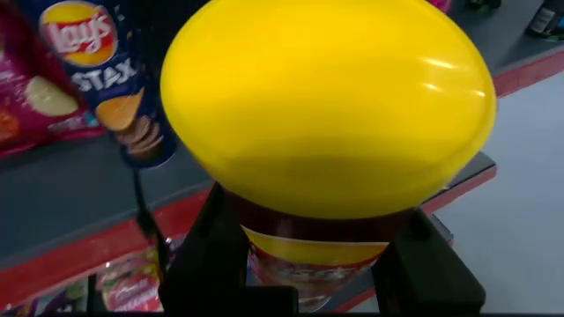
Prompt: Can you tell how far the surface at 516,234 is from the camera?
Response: 122.3 cm

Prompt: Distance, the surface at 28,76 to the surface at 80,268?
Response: 23.9 cm

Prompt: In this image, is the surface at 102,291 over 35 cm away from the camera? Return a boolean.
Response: True

